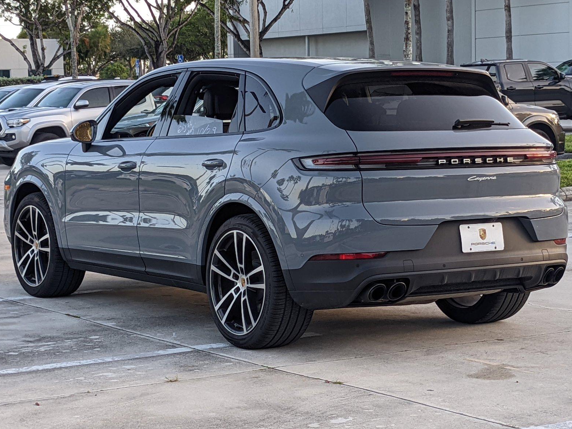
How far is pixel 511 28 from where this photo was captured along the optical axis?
40.6 meters

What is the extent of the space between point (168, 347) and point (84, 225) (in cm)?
167

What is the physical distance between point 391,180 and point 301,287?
2.50 feet

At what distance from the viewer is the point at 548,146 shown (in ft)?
19.0

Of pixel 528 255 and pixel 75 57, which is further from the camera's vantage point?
pixel 75 57

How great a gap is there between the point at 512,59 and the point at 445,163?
2018 cm

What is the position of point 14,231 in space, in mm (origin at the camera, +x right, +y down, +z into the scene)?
(-2255, 140, 8081)

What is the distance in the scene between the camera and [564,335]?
602cm

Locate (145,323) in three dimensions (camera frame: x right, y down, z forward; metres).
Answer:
(-0.97, 0.75, 6.70)

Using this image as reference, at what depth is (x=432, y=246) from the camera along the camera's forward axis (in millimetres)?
5257

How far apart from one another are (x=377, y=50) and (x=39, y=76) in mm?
19299

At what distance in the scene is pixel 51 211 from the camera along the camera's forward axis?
764cm

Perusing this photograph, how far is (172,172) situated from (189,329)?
107cm

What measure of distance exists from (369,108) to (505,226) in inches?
40.0

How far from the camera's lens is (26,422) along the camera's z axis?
172 inches

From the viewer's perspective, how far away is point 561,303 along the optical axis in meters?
7.15

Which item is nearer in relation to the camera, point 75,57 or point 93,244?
point 93,244

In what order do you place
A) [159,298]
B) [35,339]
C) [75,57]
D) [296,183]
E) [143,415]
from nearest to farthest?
1. [143,415]
2. [296,183]
3. [35,339]
4. [159,298]
5. [75,57]

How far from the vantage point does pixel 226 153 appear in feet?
19.1

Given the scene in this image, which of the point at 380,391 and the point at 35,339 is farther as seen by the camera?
the point at 35,339

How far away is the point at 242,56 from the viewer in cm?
6726

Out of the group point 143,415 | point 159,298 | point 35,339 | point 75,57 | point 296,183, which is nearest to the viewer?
point 143,415

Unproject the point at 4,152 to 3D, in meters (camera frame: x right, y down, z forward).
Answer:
(-6.47, -1.42, 22.38)
